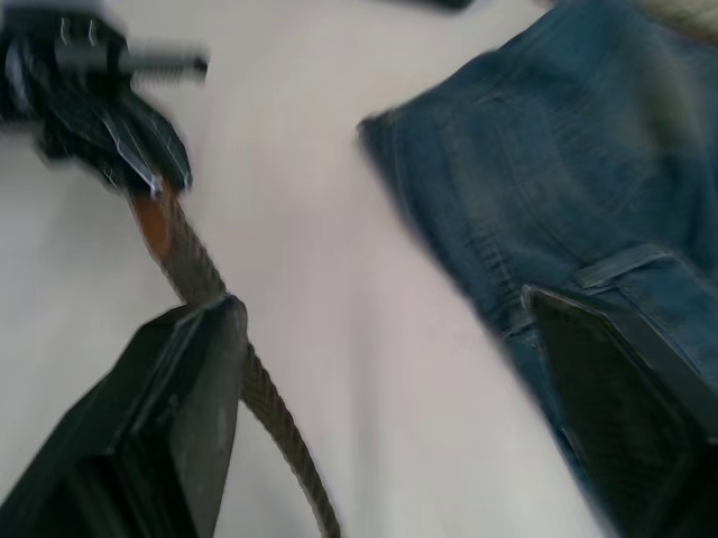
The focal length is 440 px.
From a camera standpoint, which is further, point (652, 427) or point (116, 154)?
point (116, 154)

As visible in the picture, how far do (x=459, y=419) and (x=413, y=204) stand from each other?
13.3 cm

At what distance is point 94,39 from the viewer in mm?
189

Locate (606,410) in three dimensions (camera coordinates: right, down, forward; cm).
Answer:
(4.2, 2.5, 7.2)

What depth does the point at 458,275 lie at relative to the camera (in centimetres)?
26.1

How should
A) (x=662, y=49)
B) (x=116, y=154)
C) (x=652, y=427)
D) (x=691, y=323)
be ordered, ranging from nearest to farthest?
(x=652, y=427), (x=116, y=154), (x=691, y=323), (x=662, y=49)

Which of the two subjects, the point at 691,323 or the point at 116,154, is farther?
the point at 691,323

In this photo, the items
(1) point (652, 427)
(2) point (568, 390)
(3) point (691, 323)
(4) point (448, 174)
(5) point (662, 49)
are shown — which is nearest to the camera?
(1) point (652, 427)

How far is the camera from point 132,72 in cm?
19.3

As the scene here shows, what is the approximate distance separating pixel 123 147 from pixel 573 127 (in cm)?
29.8

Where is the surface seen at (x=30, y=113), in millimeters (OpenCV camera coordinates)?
(-136, -61, 178)

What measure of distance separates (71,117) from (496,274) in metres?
0.224

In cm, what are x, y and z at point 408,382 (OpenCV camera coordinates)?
(2.7, 6.5, 23.2)

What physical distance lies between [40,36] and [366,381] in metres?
0.215

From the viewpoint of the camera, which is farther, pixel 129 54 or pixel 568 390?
pixel 129 54

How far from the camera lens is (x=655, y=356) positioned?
0.212ft

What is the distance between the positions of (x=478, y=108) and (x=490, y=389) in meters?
0.207

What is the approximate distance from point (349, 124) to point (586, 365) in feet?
0.935

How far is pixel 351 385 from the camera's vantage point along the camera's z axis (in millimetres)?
230

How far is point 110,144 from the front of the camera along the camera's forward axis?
0.176 metres

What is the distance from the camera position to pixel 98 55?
18.3 cm

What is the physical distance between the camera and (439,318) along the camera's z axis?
25.4 cm

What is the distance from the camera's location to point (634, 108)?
33.7cm
